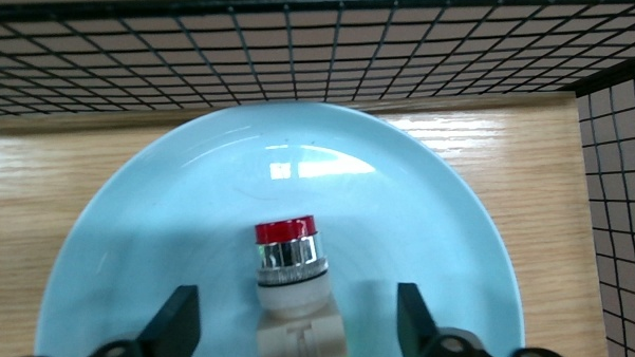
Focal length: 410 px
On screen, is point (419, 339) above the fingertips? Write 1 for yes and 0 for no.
0

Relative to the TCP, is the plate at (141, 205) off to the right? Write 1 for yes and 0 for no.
0

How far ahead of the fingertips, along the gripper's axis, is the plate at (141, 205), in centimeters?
Approximately 0.8 cm

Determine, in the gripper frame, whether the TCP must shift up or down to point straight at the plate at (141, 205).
Up

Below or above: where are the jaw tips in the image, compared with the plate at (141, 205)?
Below

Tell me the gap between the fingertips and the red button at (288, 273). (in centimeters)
Approximately 2.1 cm

